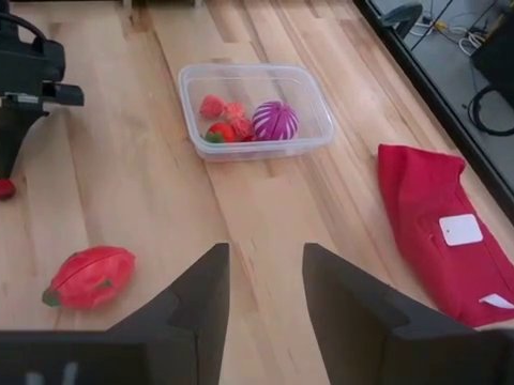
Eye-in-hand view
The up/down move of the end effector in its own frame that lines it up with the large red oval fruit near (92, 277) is 104 millimeters down.
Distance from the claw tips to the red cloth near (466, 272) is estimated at 396 millimeters.
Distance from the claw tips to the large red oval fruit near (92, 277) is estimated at 217 millimeters.
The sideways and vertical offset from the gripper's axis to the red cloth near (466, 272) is 257 millimeters right and 170 millimeters down.
